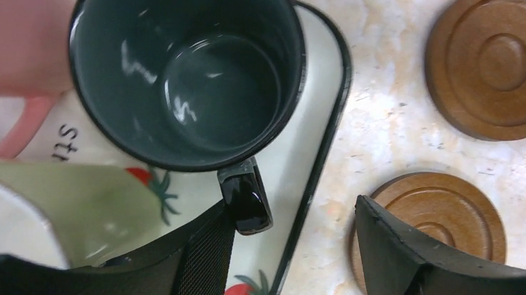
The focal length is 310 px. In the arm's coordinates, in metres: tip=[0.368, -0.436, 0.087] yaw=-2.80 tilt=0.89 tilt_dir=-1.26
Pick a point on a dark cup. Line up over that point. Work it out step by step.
Dark cup: pixel (189, 59)
Going straight down, the gripper lands at: (292, 193)
Gap right in the image ≈ -0.054 m
Gap up in the image ≈ 0.072 m
Image right, in the arm's axes = (cos(yaw), sin(yaw)) = (cos(-2.80), sin(-2.80)) = (-0.942, -0.335)
Image up, in the arm's axes = (-sin(yaw), cos(yaw)) = (0.335, -0.942)
Move = gap right × image right + gap up × image up = -0.054 × (-0.942, -0.335) + 0.072 × (0.335, -0.942) = (0.075, -0.050) m
Target = tip + move = (0.368, -0.436) + (0.075, -0.050) = (0.443, -0.486) m
Distance to move = √(0.075² + (-0.050)²) = 0.090 m
Already lined up (within 0.02 m)? 0.090 ≥ 0.02, so no
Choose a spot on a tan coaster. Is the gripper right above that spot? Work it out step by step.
Tan coaster: pixel (431, 199)
Going straight down, the gripper lands at: (292, 193)
Gap right in the image ≈ 0.096 m
Gap up in the image ≈ -0.003 m
Image right, in the arm's axes = (cos(yaw), sin(yaw)) = (cos(-2.80), sin(-2.80)) = (-0.942, -0.335)
Image up, in the arm's axes = (-sin(yaw), cos(yaw)) = (0.335, -0.942)
Move = gap right × image right + gap up × image up = 0.096 × (-0.942, -0.335) + (-0.003) × (0.335, -0.942) = (-0.091, -0.029) m
Target = tip + move = (0.368, -0.436) + (-0.091, -0.029) = (0.277, -0.465) m
Distance to move = √((-0.091)² + (-0.029)²) = 0.096 m
Lined up (within 0.02 m)? 0.096 ≥ 0.02, so no
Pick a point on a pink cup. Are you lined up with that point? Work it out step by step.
Pink cup: pixel (30, 16)
Going straight down, the gripper lands at: (292, 193)
Gap right in the image ≈ -0.133 m
Gap up in the image ≈ 0.092 m
Image right, in the arm's axes = (cos(yaw), sin(yaw)) = (cos(-2.80), sin(-2.80)) = (-0.942, -0.335)
Image up, in the arm's axes = (-sin(yaw), cos(yaw)) = (0.335, -0.942)
Move = gap right × image right + gap up × image up = -0.133 × (-0.942, -0.335) + 0.092 × (0.335, -0.942) = (0.156, -0.042) m
Target = tip + move = (0.368, -0.436) + (0.156, -0.042) = (0.524, -0.478) m
Distance to move = √(0.156² + (-0.042)²) = 0.162 m
Lined up (within 0.02 m)? 0.162 ≥ 0.02, so no
